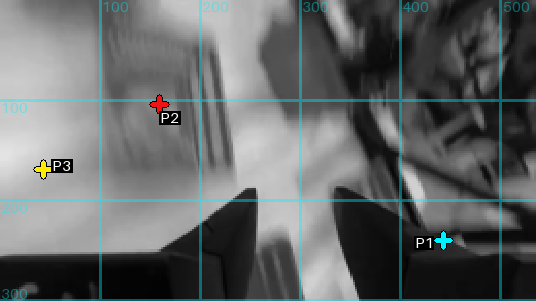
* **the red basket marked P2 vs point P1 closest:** point P1
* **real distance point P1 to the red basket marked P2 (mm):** 295
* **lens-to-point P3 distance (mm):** 220
